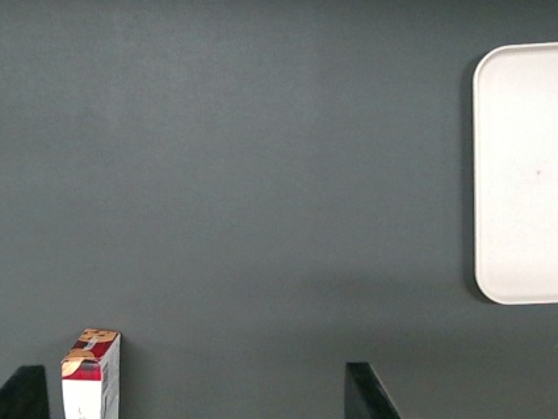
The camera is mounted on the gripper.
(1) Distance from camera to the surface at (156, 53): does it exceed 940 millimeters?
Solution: no
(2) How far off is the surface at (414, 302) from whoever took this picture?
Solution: 568 millimeters
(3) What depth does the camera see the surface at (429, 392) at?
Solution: 580 millimeters
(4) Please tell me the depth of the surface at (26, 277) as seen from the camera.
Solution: 553 millimeters
